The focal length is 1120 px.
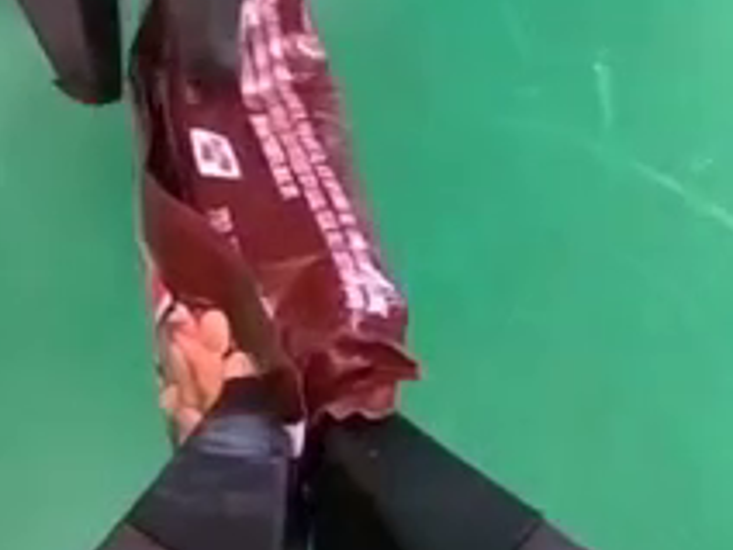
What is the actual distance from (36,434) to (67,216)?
47mm

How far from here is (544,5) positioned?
25.9cm

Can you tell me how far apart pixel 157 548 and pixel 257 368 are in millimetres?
39

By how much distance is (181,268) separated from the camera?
4.63 inches

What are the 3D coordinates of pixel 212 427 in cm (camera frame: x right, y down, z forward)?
(-1.3, 1.2, 9.2)

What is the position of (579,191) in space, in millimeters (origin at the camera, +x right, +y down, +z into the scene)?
(41, -17, 232)

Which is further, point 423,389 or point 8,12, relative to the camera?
point 8,12

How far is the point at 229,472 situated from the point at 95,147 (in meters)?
0.158

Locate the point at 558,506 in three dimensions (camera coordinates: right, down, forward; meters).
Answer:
(0.032, 0.039, 0.198)

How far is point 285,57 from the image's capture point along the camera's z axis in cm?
13.4

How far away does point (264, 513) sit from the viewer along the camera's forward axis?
7.6 centimetres

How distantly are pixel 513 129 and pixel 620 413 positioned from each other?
0.212 ft

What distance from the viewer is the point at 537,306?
218 millimetres

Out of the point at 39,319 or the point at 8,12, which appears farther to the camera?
the point at 8,12

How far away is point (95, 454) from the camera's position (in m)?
0.194

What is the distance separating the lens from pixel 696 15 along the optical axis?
26.0 centimetres

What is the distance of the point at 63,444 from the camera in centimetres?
19.5

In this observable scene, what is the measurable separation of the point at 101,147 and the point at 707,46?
133 millimetres

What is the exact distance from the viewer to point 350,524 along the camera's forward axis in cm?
8.7

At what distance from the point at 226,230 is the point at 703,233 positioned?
13.8cm
